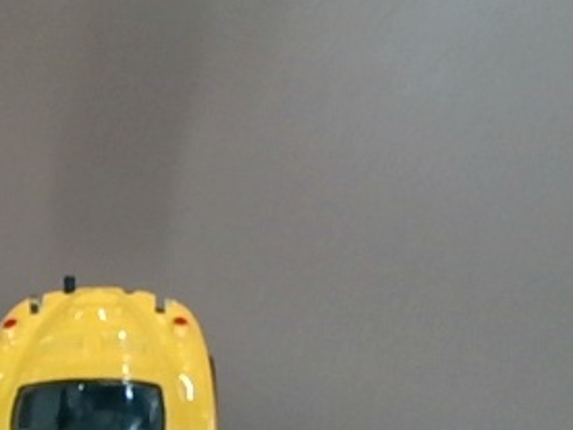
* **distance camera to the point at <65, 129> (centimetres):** 32
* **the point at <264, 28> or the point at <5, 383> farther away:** point at <264, 28>
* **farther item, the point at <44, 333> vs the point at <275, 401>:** point at <275, 401>
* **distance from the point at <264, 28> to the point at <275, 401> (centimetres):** 15
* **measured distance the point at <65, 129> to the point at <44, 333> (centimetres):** 19
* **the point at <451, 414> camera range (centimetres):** 34
